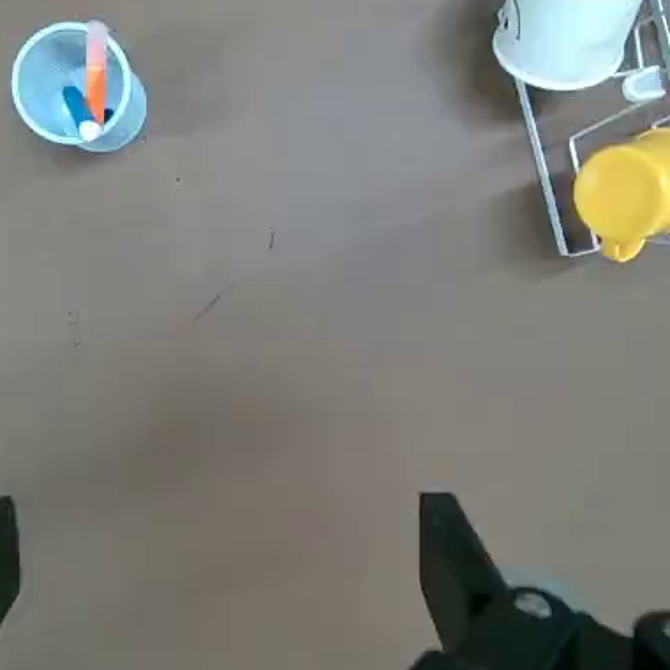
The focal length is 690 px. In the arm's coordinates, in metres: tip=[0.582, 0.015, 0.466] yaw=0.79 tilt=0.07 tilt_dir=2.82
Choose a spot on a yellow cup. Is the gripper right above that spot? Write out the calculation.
Yellow cup: at (656, 184)
Where the gripper would land: (270, 292)
Error right in the picture ≈ 0.252 m
Error up in the picture ≈ 0.084 m
Picture right, in the arm's axes = (cos(yaw), sin(yaw)) = (cos(0.79), sin(0.79)) = (0.704, 0.710)
Picture up, in the arm's axes = (-sin(yaw), cos(yaw)) = (-0.710, 0.704)
Move = error right × picture right + error up × picture up = 0.252 × (0.704, 0.710) + 0.084 × (-0.710, 0.704) = (0.118, 0.238) m
Target = tip + move = (0.582, 0.015) + (0.118, 0.238) = (0.700, 0.253) m
Length of the move = √(0.118² + 0.238²) = 0.266 m
Lined up (within 0.02 m)? 0.266 ≥ 0.02, so no
